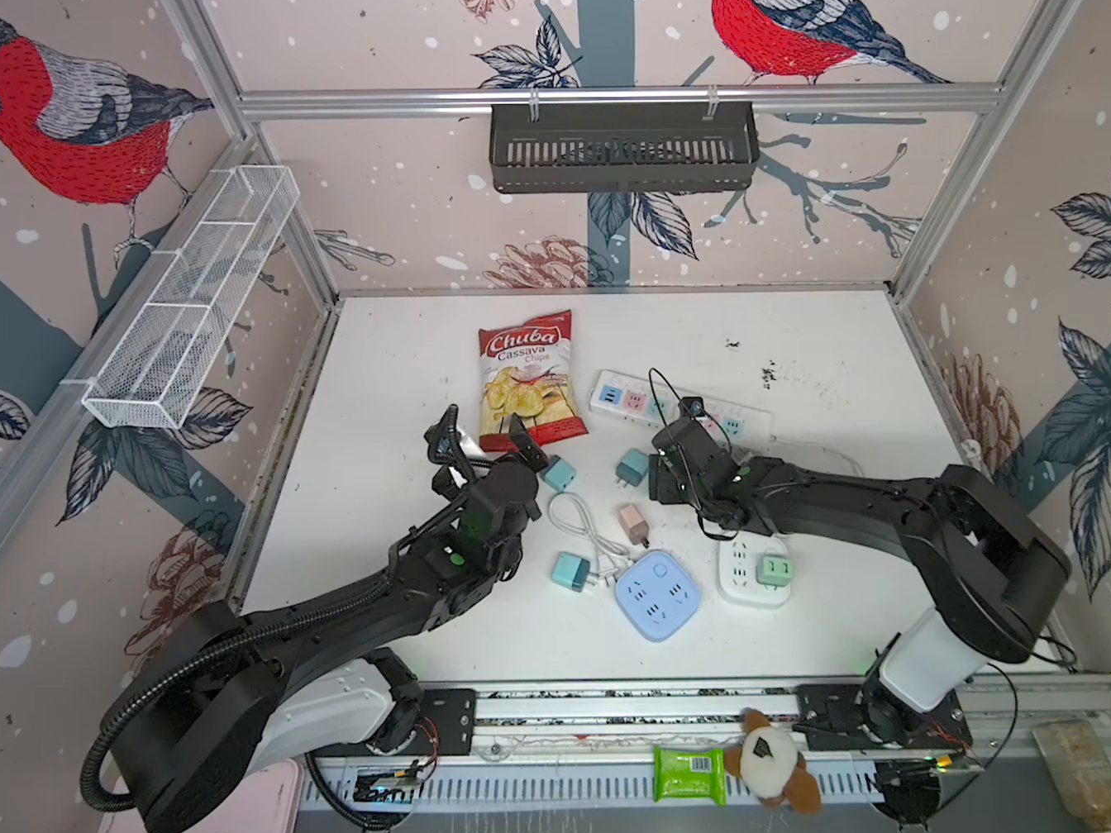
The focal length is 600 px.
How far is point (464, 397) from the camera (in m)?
1.070
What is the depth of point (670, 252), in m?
1.222
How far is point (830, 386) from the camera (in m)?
1.081
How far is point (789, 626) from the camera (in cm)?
82.3
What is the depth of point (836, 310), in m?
1.210
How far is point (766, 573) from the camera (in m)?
0.797
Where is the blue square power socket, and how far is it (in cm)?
(657, 592), 82.6 cm
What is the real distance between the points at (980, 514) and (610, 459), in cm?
56.8
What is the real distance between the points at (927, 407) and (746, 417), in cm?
33.8
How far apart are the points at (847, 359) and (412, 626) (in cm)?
88.3
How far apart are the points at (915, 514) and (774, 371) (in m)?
0.626
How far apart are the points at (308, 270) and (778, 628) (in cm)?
104.8
